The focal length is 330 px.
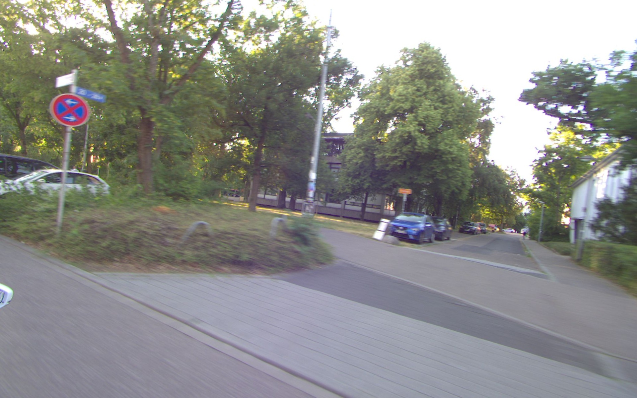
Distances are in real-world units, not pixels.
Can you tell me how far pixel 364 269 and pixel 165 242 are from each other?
4109 millimetres

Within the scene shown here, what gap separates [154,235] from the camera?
6220mm

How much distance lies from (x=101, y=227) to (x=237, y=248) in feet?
8.41

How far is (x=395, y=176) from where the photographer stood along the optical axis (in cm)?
2825

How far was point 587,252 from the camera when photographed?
13.7m

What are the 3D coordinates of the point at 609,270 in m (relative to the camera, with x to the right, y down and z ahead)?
(9.46, 1.97, 10.69)

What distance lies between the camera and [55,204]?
727 cm

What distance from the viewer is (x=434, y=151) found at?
2605 cm

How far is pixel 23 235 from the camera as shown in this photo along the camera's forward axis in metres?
6.54

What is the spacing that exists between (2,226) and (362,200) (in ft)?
118

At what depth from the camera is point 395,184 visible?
29989 mm

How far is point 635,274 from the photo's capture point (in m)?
8.44

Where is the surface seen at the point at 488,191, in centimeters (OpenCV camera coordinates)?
(1857, -173, 3607)

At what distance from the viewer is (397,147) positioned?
2595 centimetres

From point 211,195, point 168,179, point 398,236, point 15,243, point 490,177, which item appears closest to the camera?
point 15,243

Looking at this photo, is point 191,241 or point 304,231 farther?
point 304,231

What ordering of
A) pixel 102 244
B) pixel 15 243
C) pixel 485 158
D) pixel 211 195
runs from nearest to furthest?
1. pixel 102 244
2. pixel 15 243
3. pixel 211 195
4. pixel 485 158

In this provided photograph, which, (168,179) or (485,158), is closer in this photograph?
(168,179)

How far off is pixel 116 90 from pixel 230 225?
4.41 m

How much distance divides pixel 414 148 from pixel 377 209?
2034 cm

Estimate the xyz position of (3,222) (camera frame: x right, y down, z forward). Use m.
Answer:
(-7.24, 0.31, 7.50)

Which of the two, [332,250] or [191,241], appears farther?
[332,250]

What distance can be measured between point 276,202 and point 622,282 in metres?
47.6
